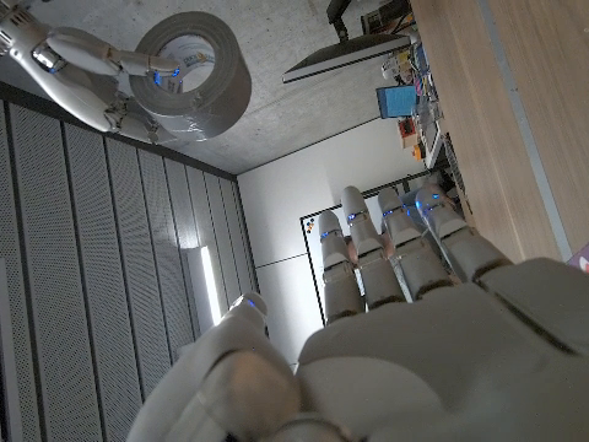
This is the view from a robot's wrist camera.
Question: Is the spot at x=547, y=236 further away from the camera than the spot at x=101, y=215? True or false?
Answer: False.

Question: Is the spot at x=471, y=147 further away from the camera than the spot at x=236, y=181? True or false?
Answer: False.

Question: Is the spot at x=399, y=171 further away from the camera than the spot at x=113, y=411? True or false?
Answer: True.

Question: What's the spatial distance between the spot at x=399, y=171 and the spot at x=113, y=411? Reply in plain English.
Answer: The spot at x=113, y=411 lies at a distance from the spot at x=399, y=171 of about 2.32 metres.

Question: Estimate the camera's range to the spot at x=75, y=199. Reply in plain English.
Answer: In camera coordinates, the spot at x=75, y=199 has a depth of 1.43 metres.

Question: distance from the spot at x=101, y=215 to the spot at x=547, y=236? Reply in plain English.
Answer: The distance separating the spot at x=101, y=215 and the spot at x=547, y=236 is roughly 1.79 metres.

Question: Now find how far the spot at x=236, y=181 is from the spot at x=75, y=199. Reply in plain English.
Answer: The estimated distance from the spot at x=236, y=181 to the spot at x=75, y=199 is 1.45 metres.

